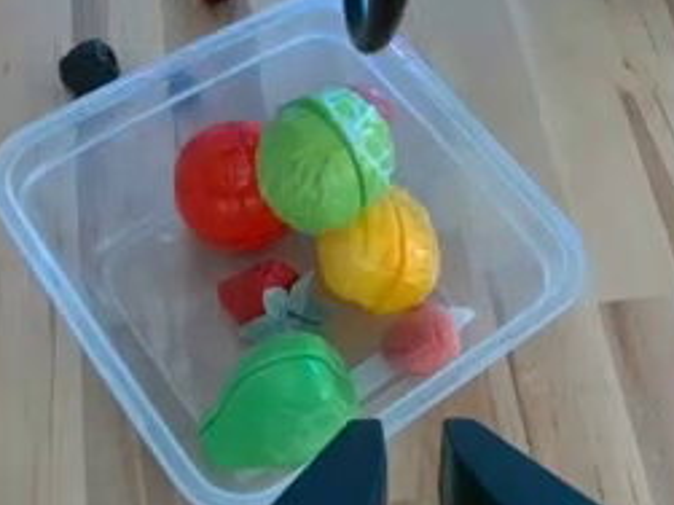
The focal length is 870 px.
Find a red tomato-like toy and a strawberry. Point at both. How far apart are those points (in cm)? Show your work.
Red tomato-like toy: at (232, 221), depth ≈ 34.5 cm
Strawberry: at (245, 288), depth ≈ 35.7 cm
Offset across the image ≈ 2.7 cm
Depth offset = 35.7 - 34.5 = 1.2 cm
Straight-line distance = √(offset across the image² + depth offset²) = √(2.7² + 1.2²) = 3.0 cm
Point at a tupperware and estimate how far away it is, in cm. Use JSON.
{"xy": [84, 197], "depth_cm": 38.2}
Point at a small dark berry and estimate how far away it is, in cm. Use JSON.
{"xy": [89, 71], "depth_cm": 40.2}
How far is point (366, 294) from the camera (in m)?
0.338
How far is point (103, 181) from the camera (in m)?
0.386
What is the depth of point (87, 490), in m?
0.331
